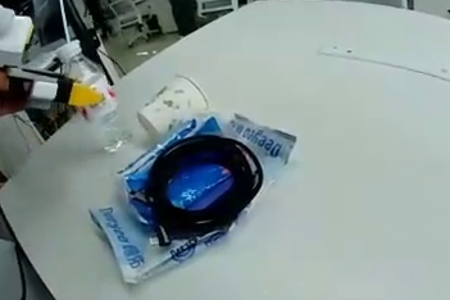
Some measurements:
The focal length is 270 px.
[request] Looking at this photo, what's the depth of the bottle at pixel (101, 114)?
A) 48.2 cm
B) 68.3 cm
C) 96.6 cm
D) 34.1 cm
[reply] D) 34.1 cm
[request] Can u tell how long the paper cup is
A) 9.0 cm
B) 14.4 cm
[reply] A) 9.0 cm
[request] How far is the paper cup from where the picture was taken?
A) 33.7 cm
B) 18.1 cm
C) 9.7 cm
D) 5.2 cm
[reply] A) 33.7 cm
